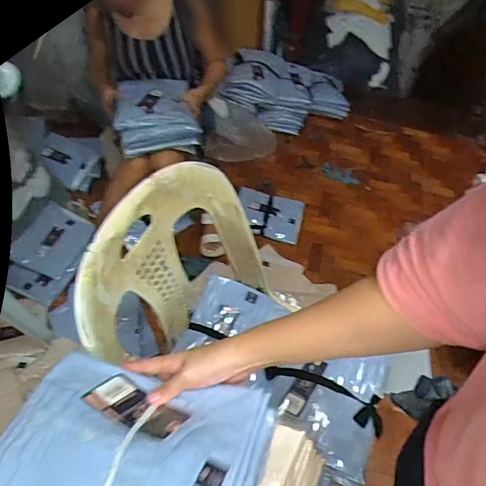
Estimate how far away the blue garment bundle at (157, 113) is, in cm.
124.4
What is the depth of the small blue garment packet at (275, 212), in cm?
165.0
